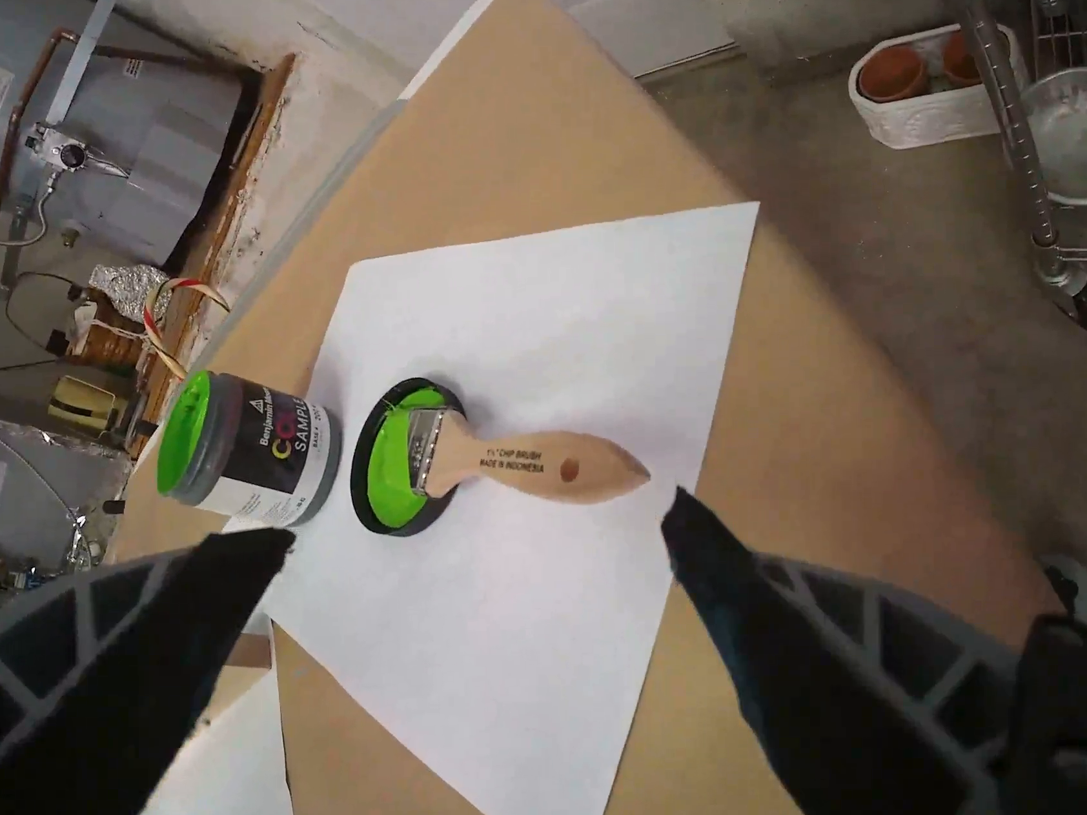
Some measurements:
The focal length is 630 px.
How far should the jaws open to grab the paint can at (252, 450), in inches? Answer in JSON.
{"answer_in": 2.7}
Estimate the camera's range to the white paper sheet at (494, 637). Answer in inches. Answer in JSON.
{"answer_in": 8.5}
